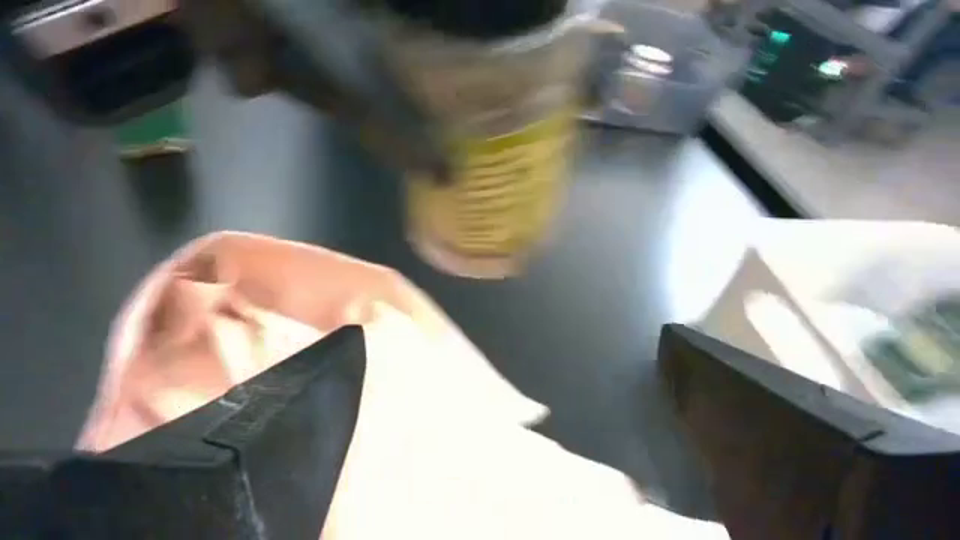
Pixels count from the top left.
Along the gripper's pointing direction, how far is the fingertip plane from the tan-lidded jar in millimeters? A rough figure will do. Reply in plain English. Looking down the gripper's axis, the fingertips are behind the tan-lidded jar by 24 mm.
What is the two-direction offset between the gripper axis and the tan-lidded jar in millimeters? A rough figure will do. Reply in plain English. In the plane at right angles to the fingers, the tool must move to align with the tan-lidded jar by 6 mm to the left and 54 mm up.
